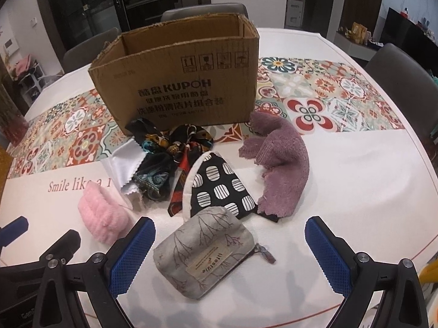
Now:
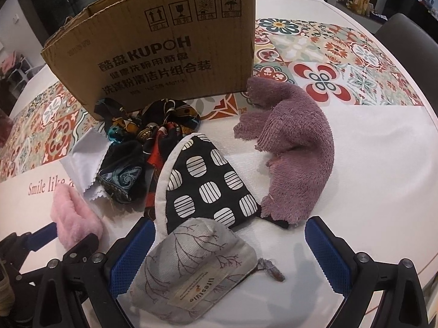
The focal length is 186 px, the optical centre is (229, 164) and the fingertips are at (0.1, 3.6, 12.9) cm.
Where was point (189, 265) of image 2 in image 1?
[207, 234]
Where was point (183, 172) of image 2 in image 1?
[203, 176]
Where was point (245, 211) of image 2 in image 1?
[246, 207]
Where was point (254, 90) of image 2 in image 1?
[254, 121]
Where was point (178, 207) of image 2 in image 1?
[199, 199]
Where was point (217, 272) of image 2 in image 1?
[224, 249]
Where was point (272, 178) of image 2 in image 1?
[266, 184]
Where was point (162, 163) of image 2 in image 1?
[189, 169]
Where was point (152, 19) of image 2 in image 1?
[185, 63]
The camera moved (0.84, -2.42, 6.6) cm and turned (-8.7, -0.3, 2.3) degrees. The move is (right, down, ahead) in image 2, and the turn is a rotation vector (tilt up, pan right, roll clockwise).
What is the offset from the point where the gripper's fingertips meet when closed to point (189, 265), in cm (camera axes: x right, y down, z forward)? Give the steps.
Match in image 1: (207, 234)
Lens distortion: too large to triangulate
Depth by eye ≈ 10.4 cm
Right of the camera ≈ -2.6 cm
Down from the camera ≈ 6.4 cm
From the fingertips = (right, down, depth) - fingertips = (-2.6, 6.4, 10.4) - (0.1, 3.6, 12.9) = (-2.7, 2.8, -2.5) cm
Would the fingertips close on that exact spot? no
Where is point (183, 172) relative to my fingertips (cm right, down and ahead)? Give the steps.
Match in image 1: (203, 176)
Lens distortion: small
Corrected for the turn = (203, 176) rotated by (8.7, 0.3, -2.3) degrees = (204, 149)
Parallax in y = 149 - 172 = -23 px
Pixels from centre = 149 - 164 = -15 px
Depth = (focal length × move down - pixels from centre × move ahead) / parallax = (186 × (-2.42) - (-15) × 6.6) / (-23) = (-450.12 - (-99)) / (-23) = -351.12 / (-23) = 15.3 cm
Right of the camera = (x - centre x) × depth / focal length = (183 - 229) × 15.3 / 186 = -3.8 cm
Down from the camera = (y - centre y) × depth / focal length = (172 - 164) × 15.3 / 186 = 0.7 cm
From the fingertips = (right, down, depth) - fingertips = (-3.8, 0.7, 15.3) - (0.1, 3.6, 12.9) = (-3.9, -2.9, 2.4) cm
Would the fingertips close on that exact spot? no
